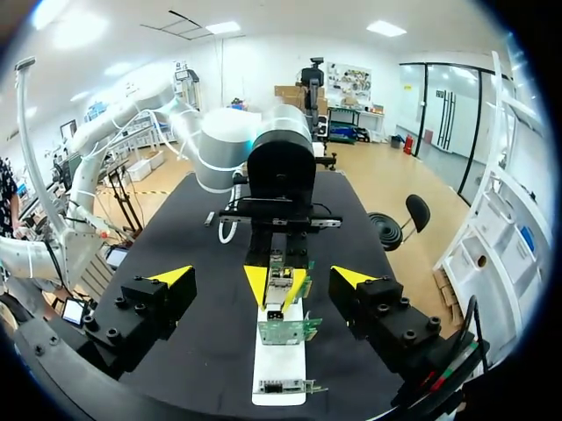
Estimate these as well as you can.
distance pixel column 261, row 95 and pixel column 271, row 80
Measure in metres.

0.39 meters.

How far does pixel column 271, row 80 lie from the point of view of this shot (metres)?

3.09 meters.

what is distance of pixel column 261, row 95 to the camera
Measure in metres.

3.27 meters.

How much farther than pixel column 414, row 248 is pixel column 339, row 70 from the camera (metres)?

1.77 meters.

Not the pixel distance, the real one: how far is pixel column 284, row 90 from pixel column 118, row 171 (metres)?

3.04 meters.

Pick the farther one: pixel column 423, row 231 or pixel column 284, row 90.

Pixel column 284, row 90.

What is the true 3D distance from pixel column 414, row 248 to pixel column 423, row 231 (metres)?

0.32 meters.

